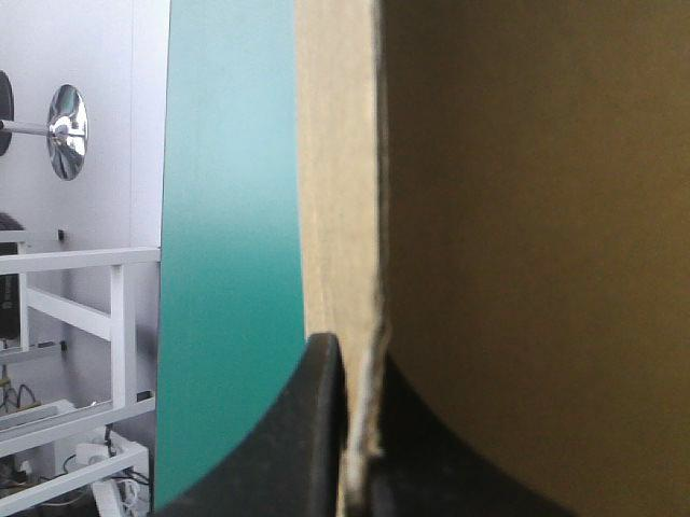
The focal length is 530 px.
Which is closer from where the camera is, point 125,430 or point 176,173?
point 176,173

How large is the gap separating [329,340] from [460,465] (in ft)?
0.15

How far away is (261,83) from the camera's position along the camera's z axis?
421mm

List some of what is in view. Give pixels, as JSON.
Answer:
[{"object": "box", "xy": [518, 215]}]

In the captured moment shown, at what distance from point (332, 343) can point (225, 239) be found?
1.229 ft

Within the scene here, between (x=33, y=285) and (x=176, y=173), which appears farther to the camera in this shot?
(x=33, y=285)

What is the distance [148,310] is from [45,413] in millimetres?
812

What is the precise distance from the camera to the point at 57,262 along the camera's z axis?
1779mm

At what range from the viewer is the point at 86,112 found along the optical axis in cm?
257.1

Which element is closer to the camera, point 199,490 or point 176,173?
point 199,490

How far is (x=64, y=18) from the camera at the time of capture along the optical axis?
2.70m

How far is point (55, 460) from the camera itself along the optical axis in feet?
7.30

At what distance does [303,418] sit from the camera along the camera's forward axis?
8.2cm

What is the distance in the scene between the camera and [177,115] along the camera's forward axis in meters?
0.52

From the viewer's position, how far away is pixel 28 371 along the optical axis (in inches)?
108.63

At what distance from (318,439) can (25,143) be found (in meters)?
3.47

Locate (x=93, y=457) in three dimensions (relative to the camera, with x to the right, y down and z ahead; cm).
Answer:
(-90.7, 82.8, 197.6)

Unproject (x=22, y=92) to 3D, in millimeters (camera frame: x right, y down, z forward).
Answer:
(-1786, -787, 3022)
